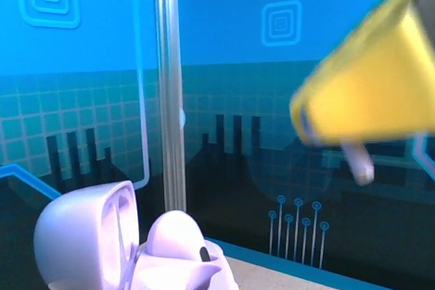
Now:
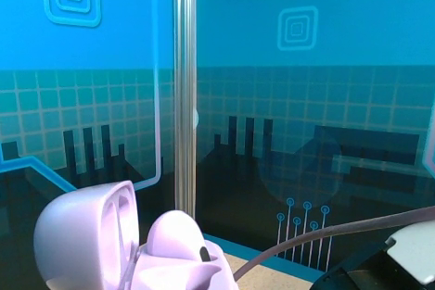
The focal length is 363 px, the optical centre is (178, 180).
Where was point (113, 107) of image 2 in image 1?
[97, 110]
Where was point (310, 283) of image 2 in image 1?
[304, 280]
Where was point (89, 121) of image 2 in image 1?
[73, 125]
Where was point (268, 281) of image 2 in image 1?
[262, 280]
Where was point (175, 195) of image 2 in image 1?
[165, 196]
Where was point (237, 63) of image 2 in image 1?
[222, 60]
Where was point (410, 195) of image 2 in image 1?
[401, 187]
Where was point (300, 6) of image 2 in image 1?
[282, 0]
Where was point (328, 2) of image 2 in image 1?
out of view
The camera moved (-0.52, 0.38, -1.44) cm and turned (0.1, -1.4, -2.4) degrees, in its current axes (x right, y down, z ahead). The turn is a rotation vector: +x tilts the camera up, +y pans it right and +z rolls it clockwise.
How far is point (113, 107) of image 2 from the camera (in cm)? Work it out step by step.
In image 1: (97, 110)
Lens distortion: small
Corrected for the turn = (97, 110) rotated by (-0.1, 1.4, 2.4) degrees = (109, 108)
Disparity in x = 109 − 113 = -4 px, too small to triangulate
Depth by eye ≈ 72.7 cm
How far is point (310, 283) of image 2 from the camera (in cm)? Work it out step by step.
In image 1: (304, 280)
Lens distortion: small
Corrected for the turn = (304, 280) rotated by (-0.1, 1.4, 2.4) degrees = (310, 287)
Disparity in y = 287 − 283 = 4 px, too small to triangulate
Depth by eye ≈ 69.7 cm
